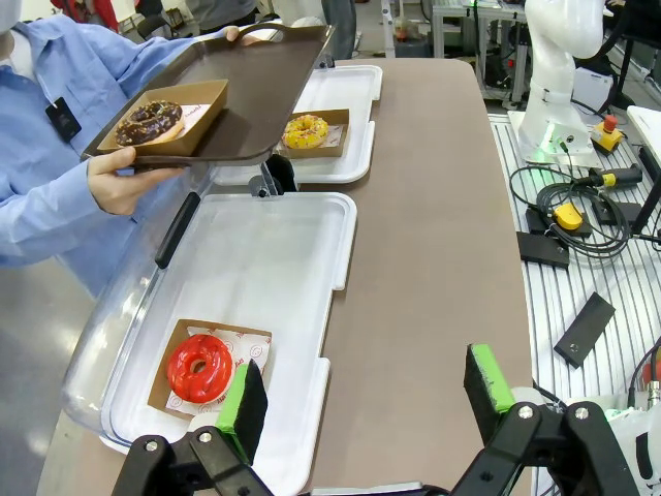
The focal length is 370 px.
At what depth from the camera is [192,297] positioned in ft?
1.679

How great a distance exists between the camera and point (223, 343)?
1.420 ft

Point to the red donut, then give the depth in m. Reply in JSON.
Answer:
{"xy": [201, 367], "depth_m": 0.427}

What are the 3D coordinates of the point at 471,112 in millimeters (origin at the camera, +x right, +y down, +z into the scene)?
(359, -347, 810)

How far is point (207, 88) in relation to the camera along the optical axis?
439 mm

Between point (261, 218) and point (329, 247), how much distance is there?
0.127 metres

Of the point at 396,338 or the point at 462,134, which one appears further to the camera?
the point at 462,134

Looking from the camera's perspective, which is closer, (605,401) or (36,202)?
(36,202)

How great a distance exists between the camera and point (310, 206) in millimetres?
613

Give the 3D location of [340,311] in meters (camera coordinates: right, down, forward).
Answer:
(0.024, 0.074, 0.497)

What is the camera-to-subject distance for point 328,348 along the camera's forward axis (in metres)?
0.465

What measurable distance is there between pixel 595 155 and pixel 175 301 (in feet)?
3.449

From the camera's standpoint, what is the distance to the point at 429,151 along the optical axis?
2.341ft

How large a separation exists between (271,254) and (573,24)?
0.760 m

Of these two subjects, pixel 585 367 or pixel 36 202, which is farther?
pixel 585 367

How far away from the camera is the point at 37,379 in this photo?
54.83 inches

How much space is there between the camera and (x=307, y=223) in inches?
23.46

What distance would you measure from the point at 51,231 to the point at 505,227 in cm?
67.1
